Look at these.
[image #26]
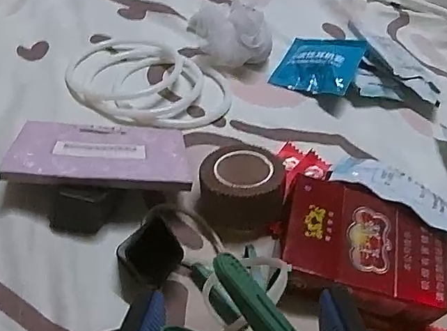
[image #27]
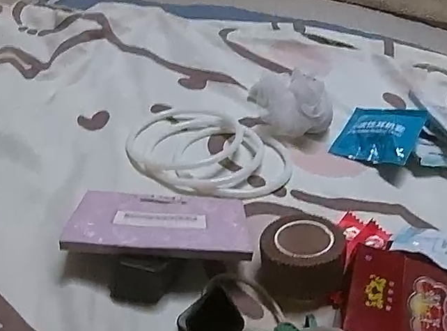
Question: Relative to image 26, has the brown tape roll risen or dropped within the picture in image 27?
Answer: dropped

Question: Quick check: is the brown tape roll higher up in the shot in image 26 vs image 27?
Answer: yes

